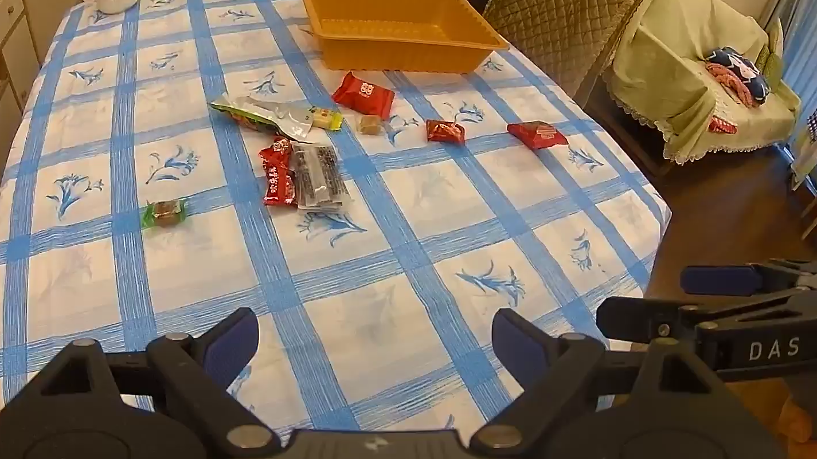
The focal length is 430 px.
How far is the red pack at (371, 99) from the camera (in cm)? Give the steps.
Actual size ≈ 6.5 cm
Edge pixels: (339, 86), (390, 108)
Size in the image = √((390 - 339)² + (108 - 86)²) = 56 px
Distance from the camera = focal length × actual size / size in the image = 430 × 6.5 / 56 = 49.9 cm
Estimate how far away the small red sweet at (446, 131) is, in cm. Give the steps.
Actual size ≈ 4.5 cm
Edge pixels: (426, 129), (464, 134)
Size in the image = √((464 - 426)² + (134 - 129)²) = 38 px
Distance from the camera = focal length × actual size / size in the image = 430 × 4.5 / 38 = 50.9 cm
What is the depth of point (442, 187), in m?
0.436
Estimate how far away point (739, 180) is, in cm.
206.5
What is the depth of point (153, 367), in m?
0.080
